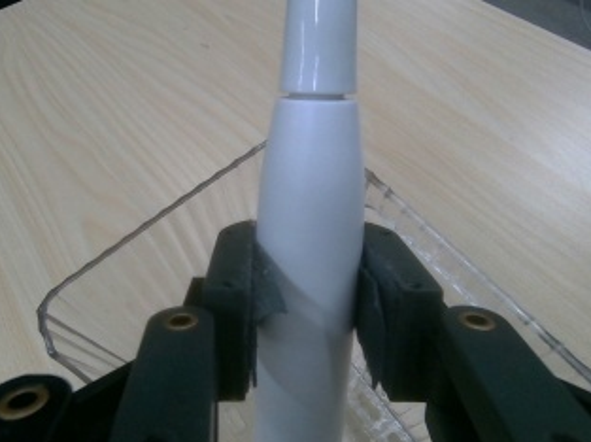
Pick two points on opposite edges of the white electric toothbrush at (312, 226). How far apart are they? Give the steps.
Real size: about 2.2 cm
Opposite edges: (257, 226), (361, 227)
Apparent size = sqrt((361 - 257)^2 + (227 - 226)^2) = 104 px
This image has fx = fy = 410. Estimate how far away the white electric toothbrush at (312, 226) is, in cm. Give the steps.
Depth = focal length * real size / apparent size = 410 * 2.2 / 104 = 8.7 cm
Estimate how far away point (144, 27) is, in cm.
35.3
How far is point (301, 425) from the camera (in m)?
0.095
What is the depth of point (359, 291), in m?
0.090
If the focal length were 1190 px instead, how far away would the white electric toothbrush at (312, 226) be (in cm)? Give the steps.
Depth = focal length * real size / apparent size = 1190 * 2.2 / 104 = 25.2 cm
